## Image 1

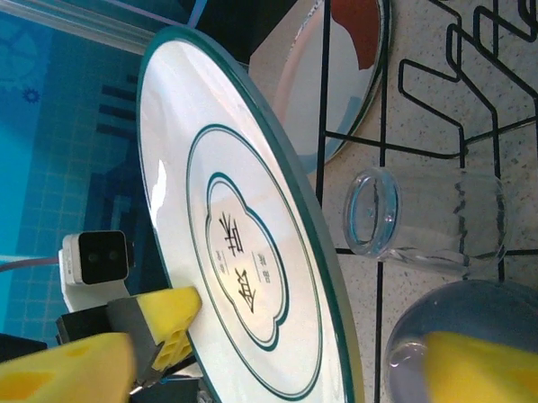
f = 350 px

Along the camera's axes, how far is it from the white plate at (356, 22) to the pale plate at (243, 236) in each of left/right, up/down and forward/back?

left 0.112 m, down 0.236 m, back 0.253 m

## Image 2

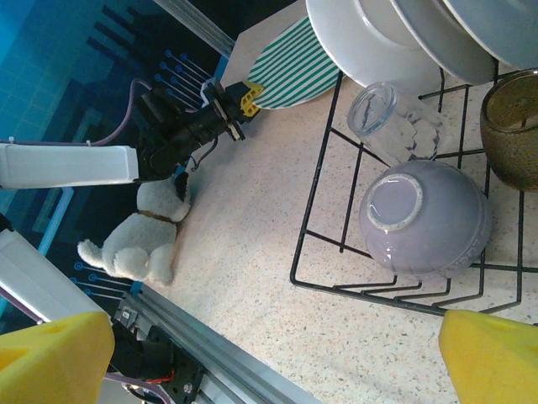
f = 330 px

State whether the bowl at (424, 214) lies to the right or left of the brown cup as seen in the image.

left

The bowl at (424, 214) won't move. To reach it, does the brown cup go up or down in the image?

down

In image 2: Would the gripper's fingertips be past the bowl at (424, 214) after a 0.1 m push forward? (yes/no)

no

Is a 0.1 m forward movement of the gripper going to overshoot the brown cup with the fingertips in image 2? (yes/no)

no

